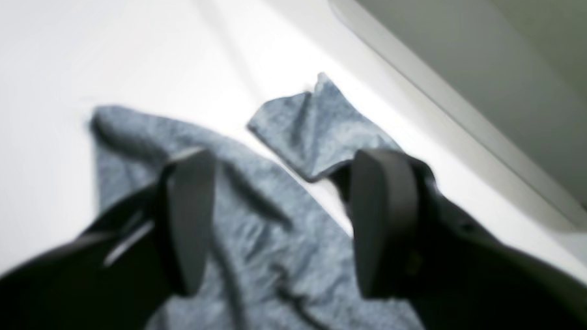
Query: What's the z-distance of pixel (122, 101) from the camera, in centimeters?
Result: roughly 24.8 cm
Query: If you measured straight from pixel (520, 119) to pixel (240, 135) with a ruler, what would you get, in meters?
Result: roughly 0.435 m
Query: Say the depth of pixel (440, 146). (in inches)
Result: roughly 17.3 in
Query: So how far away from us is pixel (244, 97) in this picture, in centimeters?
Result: roughly 30.8 cm
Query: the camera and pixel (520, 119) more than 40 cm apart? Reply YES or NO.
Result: YES
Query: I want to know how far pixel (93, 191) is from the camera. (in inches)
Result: roughly 8.3 in
